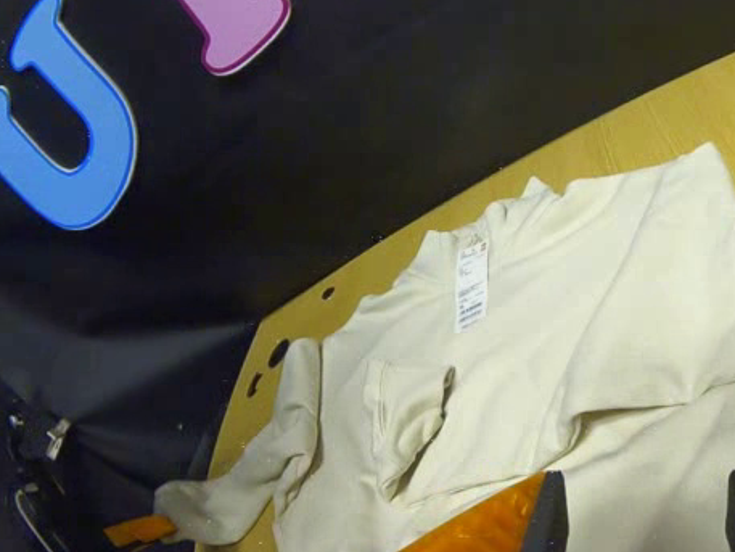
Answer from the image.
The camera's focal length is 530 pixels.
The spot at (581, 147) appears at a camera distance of 0.53 m.
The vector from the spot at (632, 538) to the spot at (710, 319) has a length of 0.15 m.
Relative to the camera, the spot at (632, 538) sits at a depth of 0.21 m.
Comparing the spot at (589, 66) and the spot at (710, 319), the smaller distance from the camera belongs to the spot at (710, 319).
